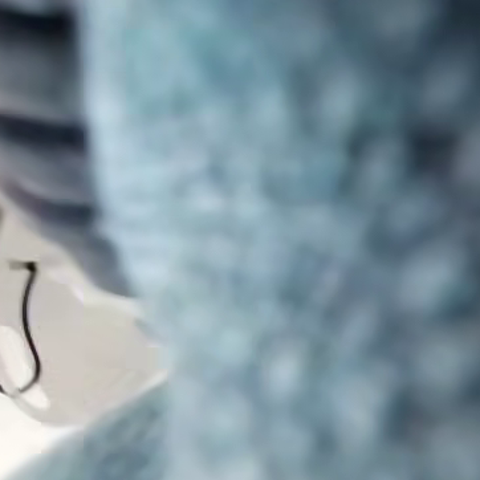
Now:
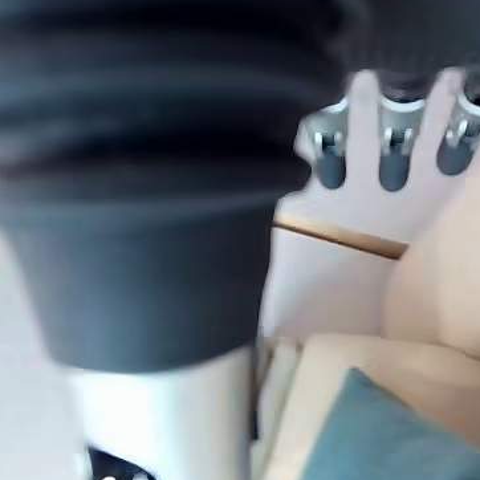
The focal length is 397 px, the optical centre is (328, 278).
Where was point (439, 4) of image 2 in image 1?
moved
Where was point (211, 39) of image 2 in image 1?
moved
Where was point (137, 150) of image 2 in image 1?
moved
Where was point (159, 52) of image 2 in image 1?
moved
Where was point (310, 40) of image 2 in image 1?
moved
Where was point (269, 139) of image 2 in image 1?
moved
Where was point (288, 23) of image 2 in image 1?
moved
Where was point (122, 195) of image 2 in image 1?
moved
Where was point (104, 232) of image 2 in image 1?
moved
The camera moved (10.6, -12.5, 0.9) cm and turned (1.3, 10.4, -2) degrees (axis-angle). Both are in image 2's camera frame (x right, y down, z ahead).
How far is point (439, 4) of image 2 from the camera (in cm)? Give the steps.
Match in image 1: it moved, so can't triangulate
Depth ≈ 6.6 cm
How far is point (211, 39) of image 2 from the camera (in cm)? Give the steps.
Match in image 1: it moved, so can't triangulate
Depth ≈ 5.7 cm
